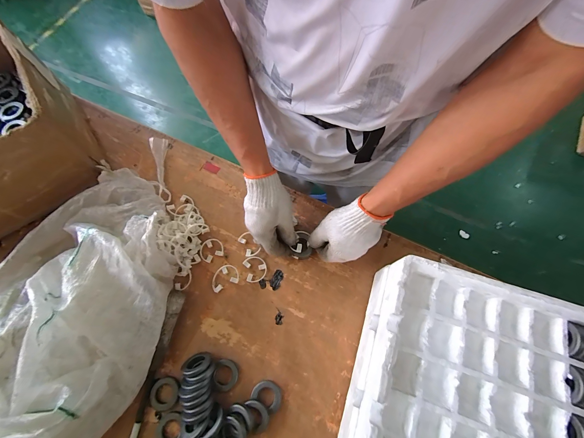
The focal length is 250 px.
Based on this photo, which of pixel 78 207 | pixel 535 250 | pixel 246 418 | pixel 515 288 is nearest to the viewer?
pixel 515 288

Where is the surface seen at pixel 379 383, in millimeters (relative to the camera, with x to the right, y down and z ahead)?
(102, 192, 295)

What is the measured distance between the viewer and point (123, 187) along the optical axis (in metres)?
0.451

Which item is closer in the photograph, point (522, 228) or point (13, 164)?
point (13, 164)

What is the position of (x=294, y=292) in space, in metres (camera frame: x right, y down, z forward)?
(0.004, 0.131, 0.448)

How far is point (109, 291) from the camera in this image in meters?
0.364

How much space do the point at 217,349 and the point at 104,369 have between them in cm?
15.3

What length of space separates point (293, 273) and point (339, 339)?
13.3 cm

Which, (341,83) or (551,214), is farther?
(551,214)

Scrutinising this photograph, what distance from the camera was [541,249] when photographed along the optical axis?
1.276 meters

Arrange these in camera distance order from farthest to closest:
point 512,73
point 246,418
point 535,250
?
point 535,250, point 246,418, point 512,73

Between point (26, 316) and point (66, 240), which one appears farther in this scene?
point (66, 240)

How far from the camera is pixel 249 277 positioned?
1.483 ft

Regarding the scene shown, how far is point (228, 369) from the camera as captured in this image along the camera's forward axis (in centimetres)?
39.9

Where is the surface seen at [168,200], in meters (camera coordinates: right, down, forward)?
(-0.250, -0.037, 0.513)

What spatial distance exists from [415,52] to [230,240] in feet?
1.293

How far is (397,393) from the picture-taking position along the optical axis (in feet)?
1.015

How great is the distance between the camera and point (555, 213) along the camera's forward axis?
134.5cm

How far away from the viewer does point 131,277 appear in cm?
35.4

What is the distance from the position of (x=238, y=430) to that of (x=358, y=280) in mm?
290

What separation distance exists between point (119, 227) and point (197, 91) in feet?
0.932

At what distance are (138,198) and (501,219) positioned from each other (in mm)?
1593

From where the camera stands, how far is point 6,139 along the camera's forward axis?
363mm
